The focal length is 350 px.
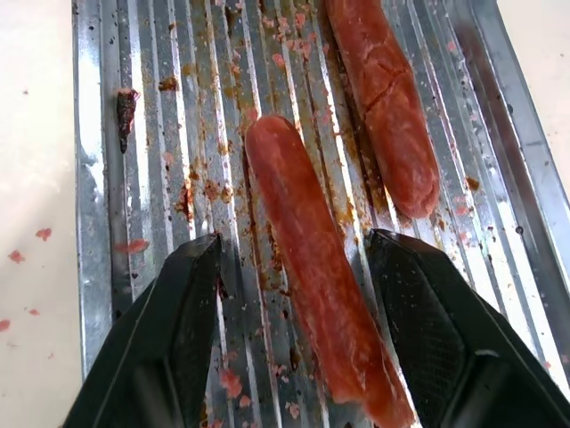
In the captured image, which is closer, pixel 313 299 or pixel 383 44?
pixel 313 299

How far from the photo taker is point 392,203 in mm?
115

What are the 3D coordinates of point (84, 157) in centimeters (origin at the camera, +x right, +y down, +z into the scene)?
(-5.9, -1.7, 10.7)

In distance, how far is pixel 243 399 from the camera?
0.315 feet

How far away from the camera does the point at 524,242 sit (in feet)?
0.37

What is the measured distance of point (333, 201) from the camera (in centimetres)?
11.3

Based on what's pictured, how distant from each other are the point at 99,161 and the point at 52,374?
0.202ft

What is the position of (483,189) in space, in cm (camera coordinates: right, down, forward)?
(6.9, -0.8, 11.7)

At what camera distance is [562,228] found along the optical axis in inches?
4.45

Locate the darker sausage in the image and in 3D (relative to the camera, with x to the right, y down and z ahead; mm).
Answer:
(382, 98), at (33, -36, 111)

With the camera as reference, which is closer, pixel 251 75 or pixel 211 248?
pixel 211 248

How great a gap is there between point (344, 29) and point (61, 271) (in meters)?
0.12

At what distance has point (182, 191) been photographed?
0.360 feet

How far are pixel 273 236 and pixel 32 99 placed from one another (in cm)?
9.3

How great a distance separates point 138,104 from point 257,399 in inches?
3.88

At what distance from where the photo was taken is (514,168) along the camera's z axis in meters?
0.12

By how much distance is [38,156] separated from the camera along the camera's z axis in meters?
0.11

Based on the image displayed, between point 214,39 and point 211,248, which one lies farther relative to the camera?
point 214,39
